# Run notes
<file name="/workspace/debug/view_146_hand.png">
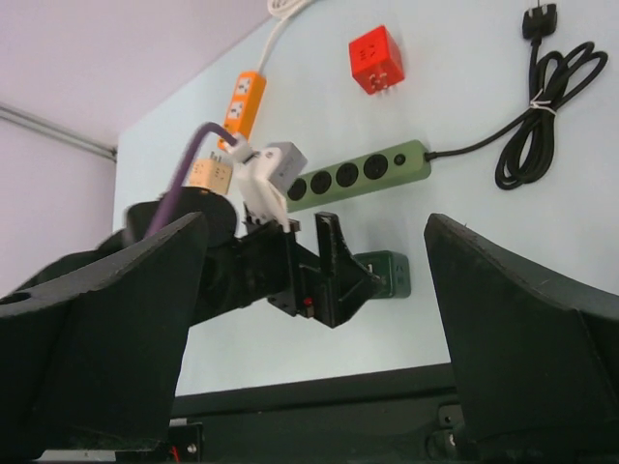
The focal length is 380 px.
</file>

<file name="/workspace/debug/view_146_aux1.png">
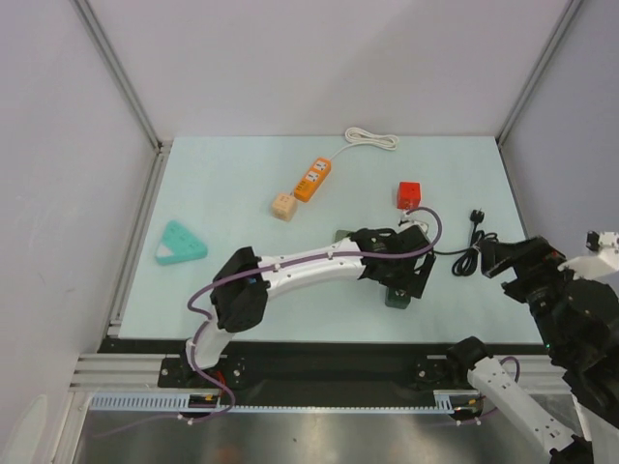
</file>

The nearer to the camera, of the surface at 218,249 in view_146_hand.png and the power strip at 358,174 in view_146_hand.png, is the surface at 218,249 in view_146_hand.png.
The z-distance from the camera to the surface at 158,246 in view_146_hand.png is 11.5cm.
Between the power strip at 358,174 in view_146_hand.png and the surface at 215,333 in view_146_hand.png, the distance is 38.9cm.
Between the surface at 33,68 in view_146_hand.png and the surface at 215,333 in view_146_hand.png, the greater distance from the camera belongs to the surface at 33,68 in view_146_hand.png.
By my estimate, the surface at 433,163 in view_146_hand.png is 54.5cm from the camera.
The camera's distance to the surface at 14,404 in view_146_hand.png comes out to 6.6cm.
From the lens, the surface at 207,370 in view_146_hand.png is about 67.8cm away.
